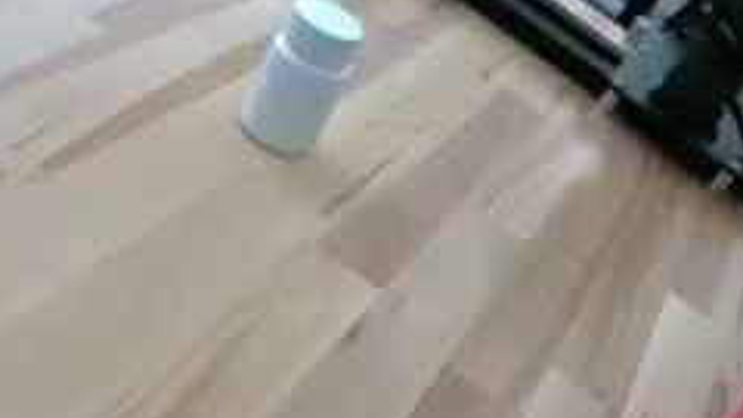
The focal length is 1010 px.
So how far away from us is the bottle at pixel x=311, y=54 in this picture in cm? 47.3
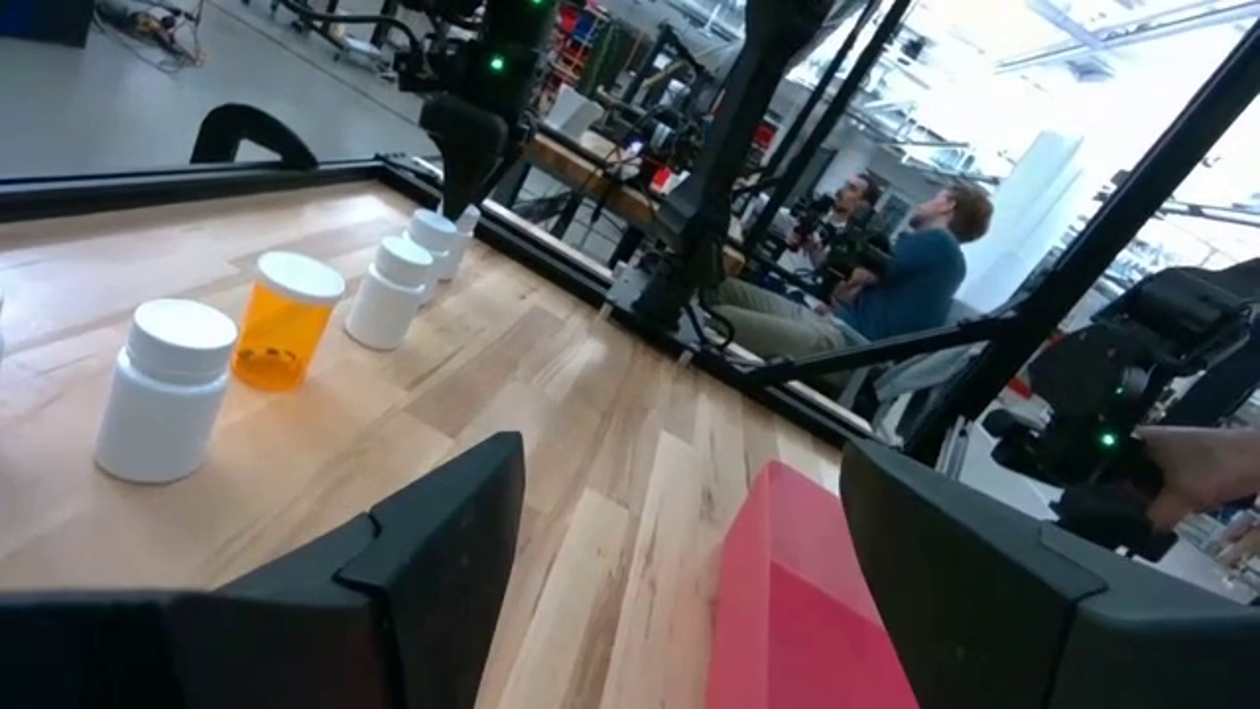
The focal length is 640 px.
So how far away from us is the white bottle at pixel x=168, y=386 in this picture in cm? 24.8
